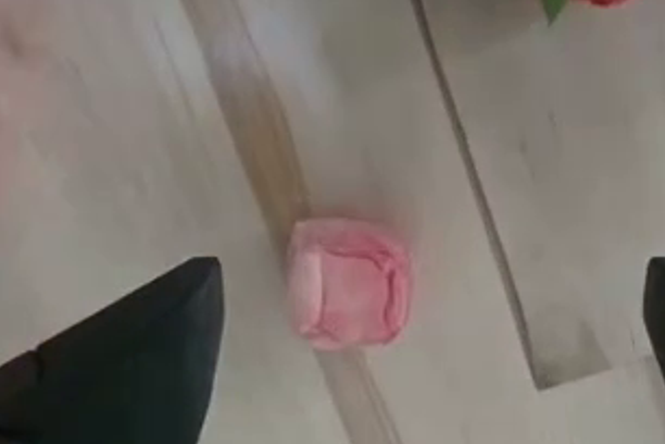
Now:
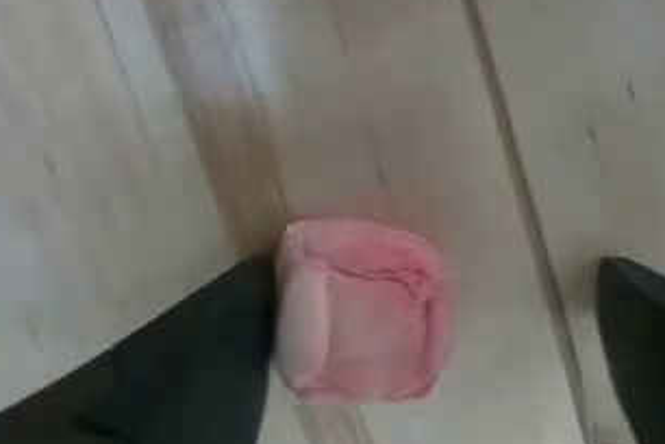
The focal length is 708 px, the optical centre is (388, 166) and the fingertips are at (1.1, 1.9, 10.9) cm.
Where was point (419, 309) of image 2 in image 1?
[384, 278]
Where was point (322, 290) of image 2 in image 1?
[318, 264]
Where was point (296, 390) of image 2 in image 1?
[302, 335]
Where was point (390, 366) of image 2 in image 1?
[364, 319]
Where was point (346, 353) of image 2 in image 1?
[334, 309]
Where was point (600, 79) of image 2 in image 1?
[530, 112]
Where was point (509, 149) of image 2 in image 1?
[466, 162]
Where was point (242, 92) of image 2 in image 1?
[274, 124]
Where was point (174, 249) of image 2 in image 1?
[227, 236]
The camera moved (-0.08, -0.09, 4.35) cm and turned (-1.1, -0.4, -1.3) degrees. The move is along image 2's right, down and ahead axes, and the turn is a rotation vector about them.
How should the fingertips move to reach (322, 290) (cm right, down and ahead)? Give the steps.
In image 1: (318, 264)
Lens distortion: small
Corrected for the turn = (318, 264) rotated by (1.1, 0.4, 1.3) degrees = (321, 249)
Parallax in y = 249 - 290 = -41 px
Pixels from centre = 249 - 166 = 83 px
Depth = (focal length * move down - pixels from centre * move ahead) / parallax = (708 * (-0.09) - 83 * 4.35) / (-41) = (-63.72 - 361.05) / (-41) = -424.77 / (-41) = 10.4 cm
Right of the camera = (x - centre x) * depth / focal length = (322 - 388) * 10.4 / 708 = -1.0 cm
Down from the camera = (y - centre y) * depth / focal length = (290 - 166) * 10.4 / 708 = 1.8 cm
Offset = (right, down, depth) - fingertips = (-1.0, 1.8, 10.4) - (1.1, 1.9, 10.9) = (-2.1, -0.1, -0.5) cm
Would closing now pinch that exact spot? maybe
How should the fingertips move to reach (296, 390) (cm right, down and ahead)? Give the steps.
In image 1: (302, 335)
Lens distortion: small
Corrected for the turn = (302, 335) rotated by (1.1, 0.4, 1.3) degrees = (304, 319)
Parallax in y = 319 - 390 = -71 px
Pixels from centre = 319 - 166 = 153 px
Depth = (focal length * move down - pixels from centre * move ahead) / parallax = (708 * (-0.09) - 153 * 4.35) / (-71) = (-63.72 - 665.55) / (-71) = -729.27 / (-71) = 10.3 cm
Right of the camera = (x - centre x) * depth / focal length = (296 - 388) * 10.3 / 708 = -1.3 cm
Down from the camera = (y - centre y) * depth / focal length = (390 - 166) * 10.3 / 708 = 3.3 cm
Offset = (right, down, depth) - fingertips = (-1.3, 3.3, 10.3) - (1.1, 1.9, 10.9) = (-2.4, 1.4, -0.6) cm
Would closing now pinch that exact spot? maybe
